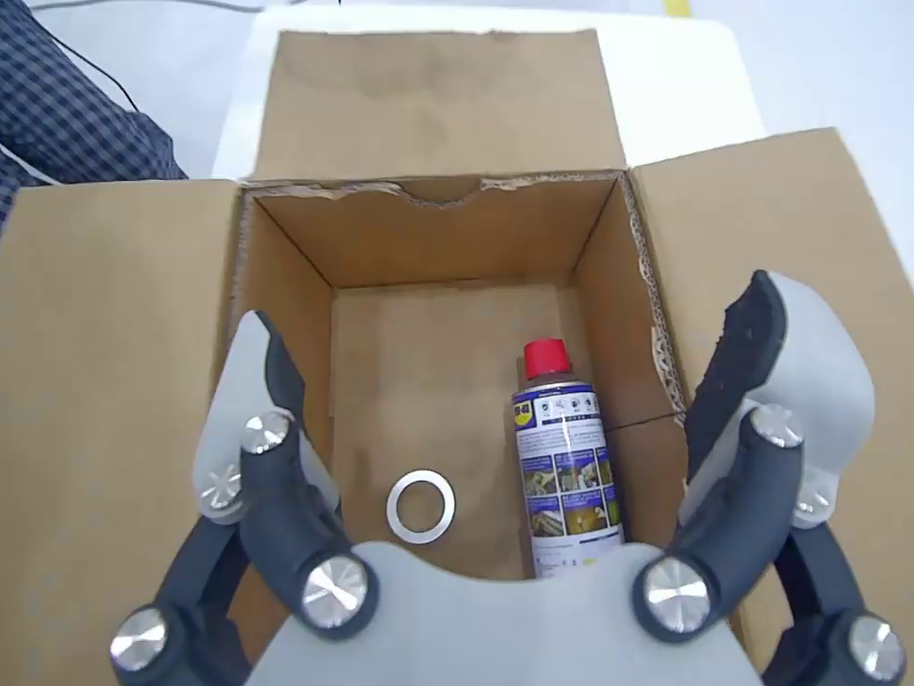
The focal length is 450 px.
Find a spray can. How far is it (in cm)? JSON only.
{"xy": [571, 497], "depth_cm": 27.5}
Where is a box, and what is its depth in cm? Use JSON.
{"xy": [441, 203], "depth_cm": 28.9}
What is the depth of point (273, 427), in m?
0.081
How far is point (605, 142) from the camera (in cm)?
28.3
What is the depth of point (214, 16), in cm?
114.4
